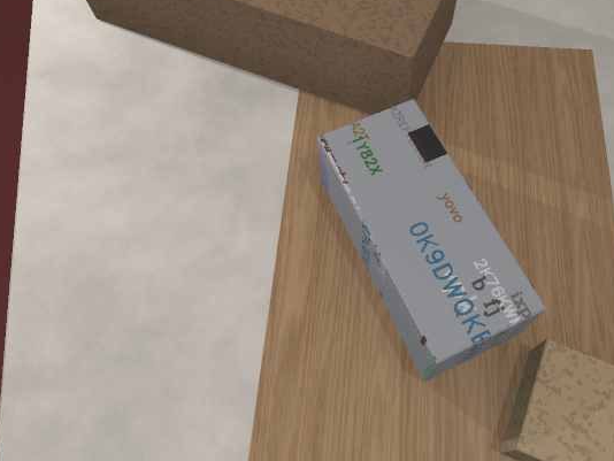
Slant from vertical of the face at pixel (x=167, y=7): 0°
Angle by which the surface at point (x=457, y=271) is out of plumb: 90°
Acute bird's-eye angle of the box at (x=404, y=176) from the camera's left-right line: 67°
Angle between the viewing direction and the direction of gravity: 24°
